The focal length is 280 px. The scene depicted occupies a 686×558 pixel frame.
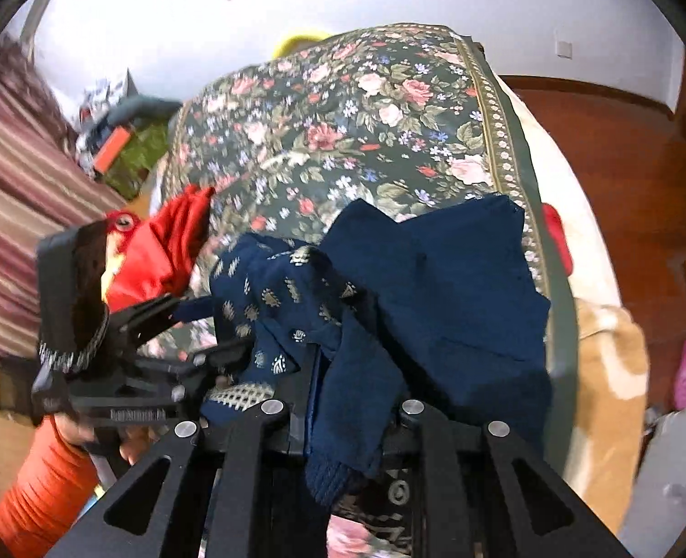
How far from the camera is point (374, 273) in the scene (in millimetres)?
161

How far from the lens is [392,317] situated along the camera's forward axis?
144mm

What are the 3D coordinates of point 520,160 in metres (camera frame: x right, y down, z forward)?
(0.222, -0.150, 0.278)

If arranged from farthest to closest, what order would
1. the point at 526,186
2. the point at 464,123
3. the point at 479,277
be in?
the point at 464,123 → the point at 526,186 → the point at 479,277

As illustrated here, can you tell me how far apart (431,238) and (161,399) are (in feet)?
0.623

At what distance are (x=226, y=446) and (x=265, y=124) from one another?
558 millimetres

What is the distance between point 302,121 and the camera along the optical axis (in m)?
0.406

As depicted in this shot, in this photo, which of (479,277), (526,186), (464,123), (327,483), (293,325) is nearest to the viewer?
(327,483)

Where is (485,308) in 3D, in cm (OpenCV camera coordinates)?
(8.6, 1.7, 15.4)

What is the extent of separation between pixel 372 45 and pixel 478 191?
1.189 feet

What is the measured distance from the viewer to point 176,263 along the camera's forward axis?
0.365m

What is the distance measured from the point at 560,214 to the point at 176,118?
2.651 feet

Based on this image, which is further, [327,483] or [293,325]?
[293,325]

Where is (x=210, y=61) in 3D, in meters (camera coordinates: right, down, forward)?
(-0.682, -1.145, 1.021)

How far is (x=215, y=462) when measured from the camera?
6.1 centimetres

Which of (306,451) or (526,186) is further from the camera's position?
(526,186)

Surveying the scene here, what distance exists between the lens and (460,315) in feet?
0.498

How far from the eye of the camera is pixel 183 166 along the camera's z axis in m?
0.514

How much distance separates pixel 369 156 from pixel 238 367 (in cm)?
27.7

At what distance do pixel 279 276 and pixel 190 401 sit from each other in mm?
72

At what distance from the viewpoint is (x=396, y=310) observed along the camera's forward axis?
5.77 inches

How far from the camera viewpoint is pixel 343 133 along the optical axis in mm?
364

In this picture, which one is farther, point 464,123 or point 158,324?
point 464,123
